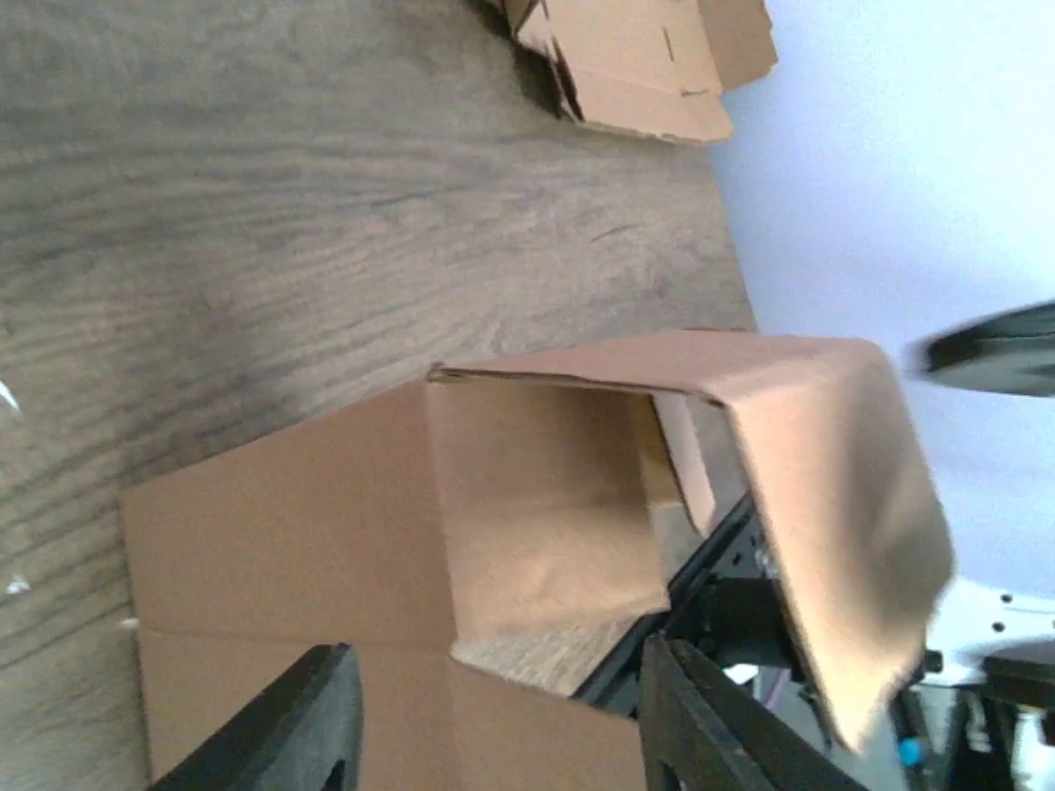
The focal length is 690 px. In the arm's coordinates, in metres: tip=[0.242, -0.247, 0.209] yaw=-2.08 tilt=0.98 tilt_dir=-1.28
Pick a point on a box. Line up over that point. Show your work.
Box: pixel (461, 507)
Going straight down, the gripper lands at: (79, 620)
Offset right in the image ≈ 0.012 m
Offset up in the image ≈ 0.026 m
Image right, in the arm's axes = (cos(yaw), sin(yaw)) = (cos(-2.08), sin(-2.08)) = (-0.487, -0.873)
Image up, in the arm's axes = (-sin(yaw), cos(yaw)) = (0.873, -0.487)
Move = offset right · image right + offset up · image up = 0.012 · (-0.487, -0.873) + 0.026 · (0.873, -0.487) = (0.017, -0.023) m
Goal = tip + move = (0.242, -0.247) + (0.017, -0.023) = (0.259, -0.270) m
Distance to move = √(0.017² + (-0.023)²) = 0.029 m
Lined up before the move (within 0.02 m)? 0.029 ≥ 0.02, so no
